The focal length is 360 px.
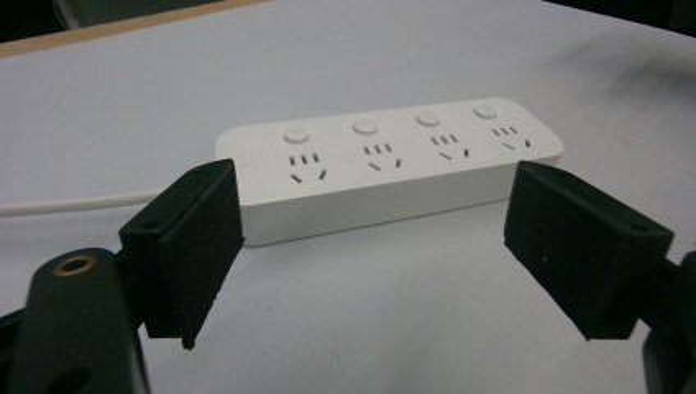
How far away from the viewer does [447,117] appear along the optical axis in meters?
0.231

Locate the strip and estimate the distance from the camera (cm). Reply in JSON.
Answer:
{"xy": [386, 168], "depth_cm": 19.2}

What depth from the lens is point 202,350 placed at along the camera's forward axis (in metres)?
0.150

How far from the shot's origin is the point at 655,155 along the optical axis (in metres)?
0.264

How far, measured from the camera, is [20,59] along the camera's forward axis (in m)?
0.338

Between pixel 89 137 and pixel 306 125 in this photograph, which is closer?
pixel 306 125

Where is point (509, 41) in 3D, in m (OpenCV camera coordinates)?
(0.189, -0.182, 0.415)

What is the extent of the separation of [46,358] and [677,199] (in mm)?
314

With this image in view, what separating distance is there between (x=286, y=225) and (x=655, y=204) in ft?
0.762

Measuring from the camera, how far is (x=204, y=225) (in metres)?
0.082

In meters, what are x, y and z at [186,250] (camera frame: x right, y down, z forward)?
(-0.034, 0.011, 0.075)

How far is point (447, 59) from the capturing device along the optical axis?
37.0cm

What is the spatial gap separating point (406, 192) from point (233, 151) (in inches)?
3.81

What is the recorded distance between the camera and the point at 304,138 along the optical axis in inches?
8.07

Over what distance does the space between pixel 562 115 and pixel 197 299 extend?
0.320 metres

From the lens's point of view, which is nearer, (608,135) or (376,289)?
(376,289)

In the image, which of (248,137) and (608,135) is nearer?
(248,137)

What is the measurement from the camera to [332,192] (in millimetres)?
177

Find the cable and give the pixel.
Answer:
(74, 202)
